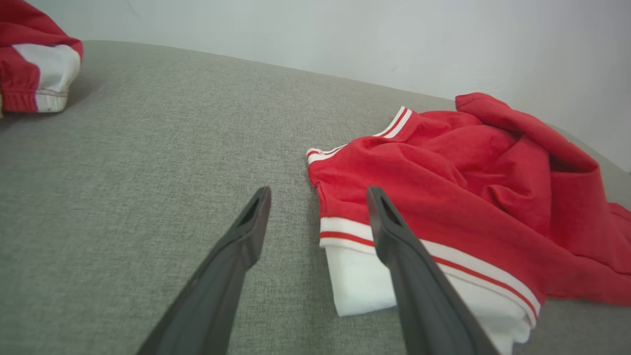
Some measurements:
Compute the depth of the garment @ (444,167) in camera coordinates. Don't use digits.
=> one hundred seventy millimetres
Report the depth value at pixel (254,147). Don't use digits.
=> one hundred ninety millimetres
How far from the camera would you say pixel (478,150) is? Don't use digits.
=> two hundred three millimetres
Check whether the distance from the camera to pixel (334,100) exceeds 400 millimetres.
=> no
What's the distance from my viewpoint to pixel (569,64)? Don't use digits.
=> five hundred ninety-one millimetres
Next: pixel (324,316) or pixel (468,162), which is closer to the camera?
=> pixel (324,316)
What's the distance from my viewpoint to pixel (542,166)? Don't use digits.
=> one hundred eighty-three millimetres
